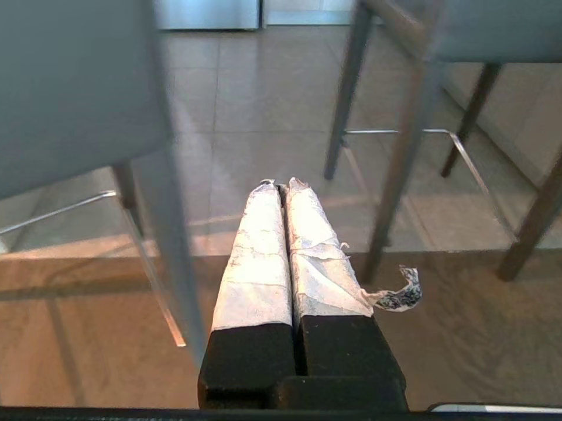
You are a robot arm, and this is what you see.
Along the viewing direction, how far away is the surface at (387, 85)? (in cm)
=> 177.4 centimetres
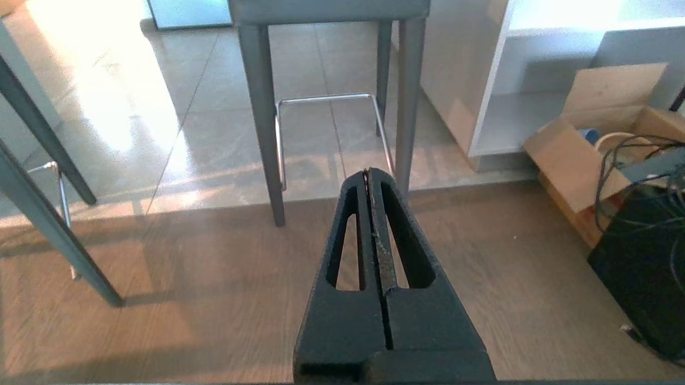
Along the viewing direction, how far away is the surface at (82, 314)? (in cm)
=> 81.7 centimetres
